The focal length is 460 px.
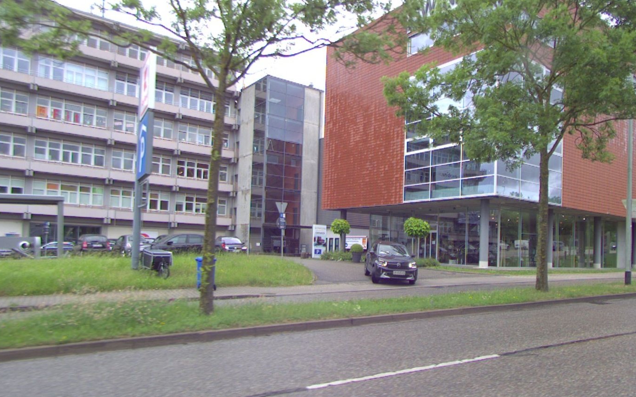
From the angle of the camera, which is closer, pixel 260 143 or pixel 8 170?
pixel 8 170

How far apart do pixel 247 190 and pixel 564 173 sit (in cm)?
3761

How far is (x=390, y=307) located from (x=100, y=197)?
5027 cm

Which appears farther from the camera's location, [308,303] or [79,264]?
[79,264]

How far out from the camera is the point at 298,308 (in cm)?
910

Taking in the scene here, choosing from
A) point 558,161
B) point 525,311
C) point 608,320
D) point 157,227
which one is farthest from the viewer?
point 157,227

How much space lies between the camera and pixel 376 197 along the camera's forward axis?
110 feet

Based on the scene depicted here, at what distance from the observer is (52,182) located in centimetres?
5021

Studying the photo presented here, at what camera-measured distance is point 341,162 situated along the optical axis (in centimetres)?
3747

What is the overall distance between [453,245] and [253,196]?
32.4 m

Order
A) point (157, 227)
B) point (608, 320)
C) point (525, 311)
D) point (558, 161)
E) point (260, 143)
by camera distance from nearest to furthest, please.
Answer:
1. point (608, 320)
2. point (525, 311)
3. point (558, 161)
4. point (157, 227)
5. point (260, 143)

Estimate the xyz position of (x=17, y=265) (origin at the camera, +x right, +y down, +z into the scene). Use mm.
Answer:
(-9961, 2152, 15331)

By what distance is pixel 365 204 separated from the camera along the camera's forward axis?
36.9 metres

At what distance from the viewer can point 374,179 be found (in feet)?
111

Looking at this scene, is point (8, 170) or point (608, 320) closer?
point (608, 320)

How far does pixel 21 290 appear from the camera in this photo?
520 inches

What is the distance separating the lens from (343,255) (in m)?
33.1

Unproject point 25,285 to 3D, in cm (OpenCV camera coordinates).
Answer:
(-850, 244, 1341)

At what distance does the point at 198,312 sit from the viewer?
8.45 meters

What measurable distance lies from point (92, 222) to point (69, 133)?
947cm

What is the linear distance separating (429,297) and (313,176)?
164 ft

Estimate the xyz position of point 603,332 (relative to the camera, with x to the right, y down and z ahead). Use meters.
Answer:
(4.83, 2.17, 7.54)

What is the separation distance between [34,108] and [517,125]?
5157cm
